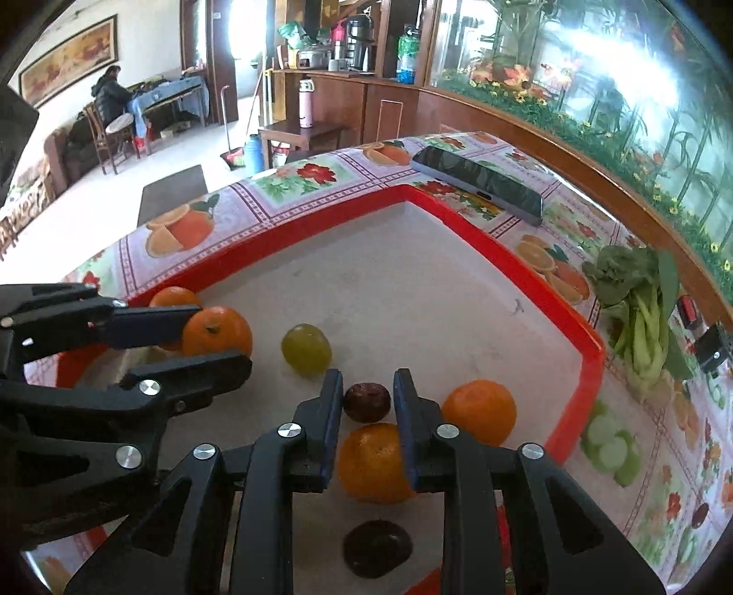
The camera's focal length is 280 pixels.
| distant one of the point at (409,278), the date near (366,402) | point at (409,278) |
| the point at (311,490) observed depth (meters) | 0.065 |
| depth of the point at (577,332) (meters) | 0.146 |
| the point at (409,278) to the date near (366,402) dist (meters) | 0.101 |
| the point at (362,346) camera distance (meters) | 0.154 |
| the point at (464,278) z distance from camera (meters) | 0.192 |
